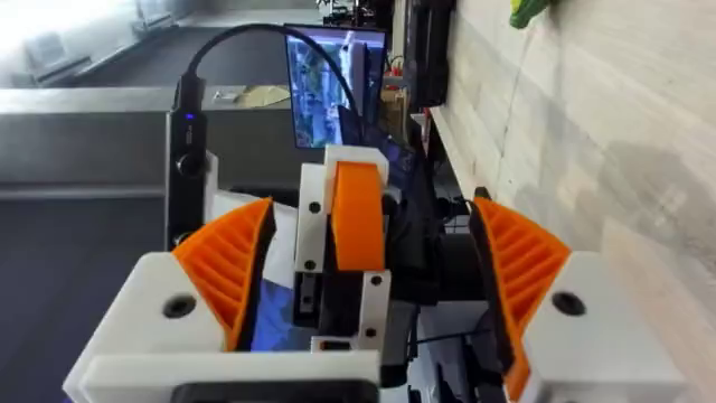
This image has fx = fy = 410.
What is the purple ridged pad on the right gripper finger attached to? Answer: The ridged pad is orange, not purple, and it's attached to a white part of the gripper.
If I'm looking through this camera, how far away is the surface at x=149, y=53? Answer: 376.0 cm
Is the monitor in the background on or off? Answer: On, with a lit picture
I need to know which is nearer the camera, the surface at x=170, y=240 or the surface at x=557, y=348. Answer: the surface at x=557, y=348
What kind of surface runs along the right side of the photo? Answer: It's a pale, light wood-looking surface.
Which object has the greater depth, the surface at x=366, y=96 or the surface at x=398, y=297? Answer: the surface at x=366, y=96
How far does the camera sit from the white holder at x=316, y=240? Answer: 27.0 cm
